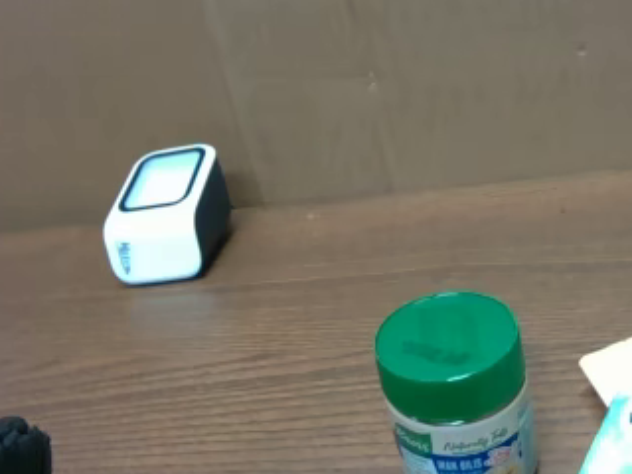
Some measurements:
Quick one: the point at (x=437, y=149) or the point at (x=611, y=50), which is farther out from the camera? Answer: point at (x=437, y=149)
Report the point-to-point distance between the point at (x=437, y=149) and the point at (x=180, y=113). Give it in millimetres. Leave out the unit. Answer: 276
What's the depth to the point at (x=206, y=158) (millimetres)? Leave out the unit. Answer: 622
Measure the straight-line distance from the point at (x=611, y=50) to the point at (x=188, y=214). Give it in millimetres. Leave out the unit. Answer: 394
From the camera, how far is the point at (x=188, y=214) (millimetres)? Leave out the unit. Answer: 572
The point at (x=356, y=36) — depth (millimetres)? Leave out the unit. Answer: 593
The point at (x=180, y=113) or the point at (x=508, y=129): which one is nearer the camera? Answer: point at (x=508, y=129)
